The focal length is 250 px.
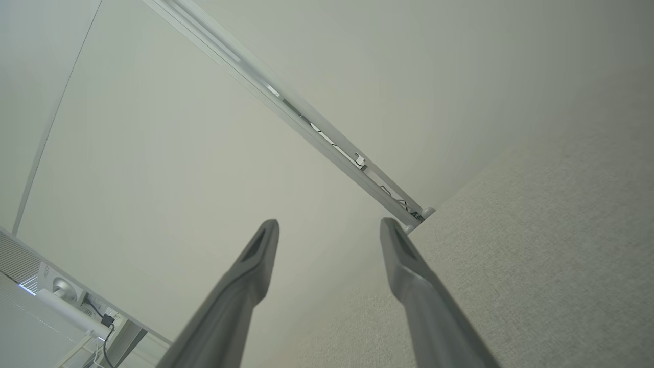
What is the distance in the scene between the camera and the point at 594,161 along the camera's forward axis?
23.7cm

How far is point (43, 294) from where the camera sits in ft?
3.30

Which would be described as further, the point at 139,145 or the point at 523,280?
the point at 139,145

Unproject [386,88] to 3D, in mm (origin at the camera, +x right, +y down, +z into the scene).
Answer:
(142, -281, 604)

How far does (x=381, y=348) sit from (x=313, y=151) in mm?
503

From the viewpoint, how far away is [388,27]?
0.56 m

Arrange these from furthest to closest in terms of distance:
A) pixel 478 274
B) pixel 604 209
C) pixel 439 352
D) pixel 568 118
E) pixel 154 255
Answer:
pixel 154 255 → pixel 568 118 → pixel 478 274 → pixel 604 209 → pixel 439 352

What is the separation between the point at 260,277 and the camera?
0.265ft

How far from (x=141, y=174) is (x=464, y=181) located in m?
0.92

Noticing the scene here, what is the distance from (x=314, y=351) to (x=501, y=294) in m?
0.31

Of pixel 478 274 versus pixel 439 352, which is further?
pixel 478 274

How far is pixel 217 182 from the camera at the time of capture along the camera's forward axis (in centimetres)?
72.6

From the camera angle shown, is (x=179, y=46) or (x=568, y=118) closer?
(x=568, y=118)

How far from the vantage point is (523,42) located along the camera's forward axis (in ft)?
1.75

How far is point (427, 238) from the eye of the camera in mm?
387

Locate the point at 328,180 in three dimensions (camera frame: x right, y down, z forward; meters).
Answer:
(0.004, -0.066, 0.698)

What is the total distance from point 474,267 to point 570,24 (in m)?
0.63

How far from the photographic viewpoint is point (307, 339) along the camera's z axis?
47.2cm

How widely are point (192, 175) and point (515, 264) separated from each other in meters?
0.76

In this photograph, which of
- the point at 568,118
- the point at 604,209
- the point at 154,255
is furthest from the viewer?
the point at 154,255

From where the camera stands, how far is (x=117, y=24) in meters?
0.61

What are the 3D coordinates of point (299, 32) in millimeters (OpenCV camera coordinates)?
(-64, -402, 583)

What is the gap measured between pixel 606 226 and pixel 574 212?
32mm
